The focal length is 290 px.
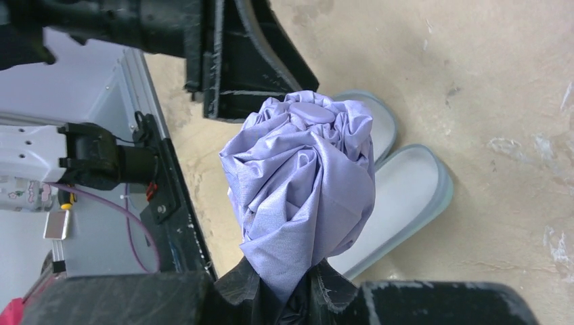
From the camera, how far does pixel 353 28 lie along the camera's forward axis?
1.042ft

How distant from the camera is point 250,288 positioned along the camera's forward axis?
8.3cm

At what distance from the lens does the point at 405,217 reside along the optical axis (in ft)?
0.893

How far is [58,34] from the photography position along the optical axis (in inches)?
21.70

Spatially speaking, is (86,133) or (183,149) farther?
(183,149)

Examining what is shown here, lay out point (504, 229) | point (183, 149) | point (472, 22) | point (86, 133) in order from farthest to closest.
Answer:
point (183, 149) → point (86, 133) → point (472, 22) → point (504, 229)

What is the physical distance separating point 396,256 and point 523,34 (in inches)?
8.31

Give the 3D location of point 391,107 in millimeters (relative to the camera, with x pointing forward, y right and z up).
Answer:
(287, 97, 58)

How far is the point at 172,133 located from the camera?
513mm

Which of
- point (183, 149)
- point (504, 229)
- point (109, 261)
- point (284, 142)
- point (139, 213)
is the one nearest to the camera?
point (284, 142)

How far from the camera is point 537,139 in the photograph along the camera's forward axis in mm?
219

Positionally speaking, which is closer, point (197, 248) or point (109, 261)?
point (197, 248)

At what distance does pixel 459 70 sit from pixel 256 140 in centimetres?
22.6

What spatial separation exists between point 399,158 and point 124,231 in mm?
538

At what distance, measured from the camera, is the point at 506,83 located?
233 millimetres

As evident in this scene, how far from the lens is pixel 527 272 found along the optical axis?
0.217 meters

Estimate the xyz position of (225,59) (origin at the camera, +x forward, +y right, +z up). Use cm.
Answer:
(19.6, -4.4, 7.2)

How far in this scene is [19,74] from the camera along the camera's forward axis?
57.7 cm

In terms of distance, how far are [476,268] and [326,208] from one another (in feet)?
0.693

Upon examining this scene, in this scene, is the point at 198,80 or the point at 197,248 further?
the point at 197,248

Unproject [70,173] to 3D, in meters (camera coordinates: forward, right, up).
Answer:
(0.390, -0.298, -0.009)

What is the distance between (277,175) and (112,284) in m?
0.064

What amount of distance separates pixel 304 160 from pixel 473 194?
20.6 cm
